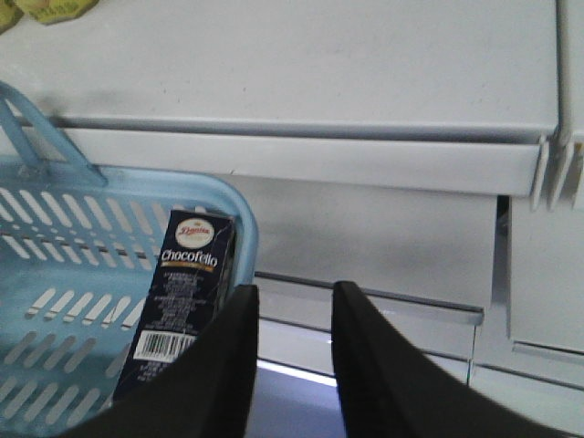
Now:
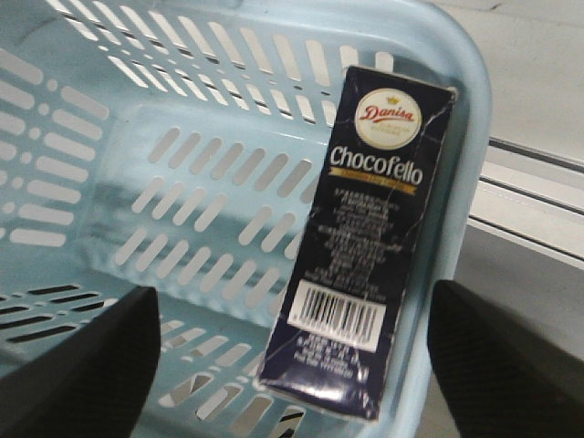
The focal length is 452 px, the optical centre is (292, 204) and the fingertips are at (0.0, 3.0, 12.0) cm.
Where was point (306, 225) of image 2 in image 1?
[146, 299]
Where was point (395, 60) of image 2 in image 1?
[206, 210]
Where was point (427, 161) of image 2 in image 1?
[219, 254]
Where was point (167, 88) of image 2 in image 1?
[47, 257]
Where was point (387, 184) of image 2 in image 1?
[195, 266]
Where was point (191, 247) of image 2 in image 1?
[60, 388]
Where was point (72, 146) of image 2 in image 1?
out of view
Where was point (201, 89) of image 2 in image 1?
[76, 252]
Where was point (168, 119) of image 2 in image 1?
[45, 282]
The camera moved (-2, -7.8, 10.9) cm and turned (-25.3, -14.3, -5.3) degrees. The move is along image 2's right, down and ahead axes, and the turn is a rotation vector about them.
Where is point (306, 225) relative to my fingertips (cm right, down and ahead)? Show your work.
In image 1: (146, 299)
Lens distortion: small
Corrected for the turn = (146, 299) rotated by (25.3, 14.3, 5.3) degrees = (266, 87)
Disparity in y = 87 - 225 = -138 px
Pixels from centre = 87 - 204 = -117 px
Depth = (focal length * move down - pixels from centre * move ahead) / disparity = (452 * (-7.8) - (-117) * 10.9) / (-138) = (-3525.6 - (-1275.3)) / (-138) = -2250.3 / (-138) = 16.3 cm
Right of the camera = (x - centre x) * depth / focal length = (306 - 292) * 16.3 / 452 = 0.5 cm
Down from the camera = (y - centre y) * depth / focal length = (225 - 204) * 16.3 / 452 = 0.8 cm
From the fingertips = (right, down, depth) - fingertips = (0.5, 0.8, 16.3) - (0.0, 3.0, 12.0) = (0.5, -2.2, 4.3) cm
Would closing now pinch that exact spot? no
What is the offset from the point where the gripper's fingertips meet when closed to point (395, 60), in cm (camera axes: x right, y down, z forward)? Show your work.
In image 1: (206, 210)
Lens distortion: small
Corrected for the turn = (206, 210) rotated by (25.3, 14.3, 5.3) degrees = (329, -5)
Disparity in x = 329 - 395 = -66 px
Pixels from centre = 329 - 292 = 37 px
Depth = (focal length * move right - pixels from centre * move ahead) / disparity = (452 * (-2) - 37 * 10.9) / (-66) = (-904 - 403.3) / (-66) = -1307.3 / (-66) = 19.8 cm
Right of the camera = (x - centre x) * depth / focal length = (395 - 292) * 19.8 / 452 = 4.5 cm
Down from the camera = (y - centre y) * depth / focal length = (60 - 204) * 19.8 / 452 = -6.3 cm
From the fingertips = (right, down, depth) - fingertips = (4.5, -6.3, 19.8) - (0.0, 3.0, 12.0) = (4.5, -9.3, 7.8) cm
Would closing now pinch that exact spot? no
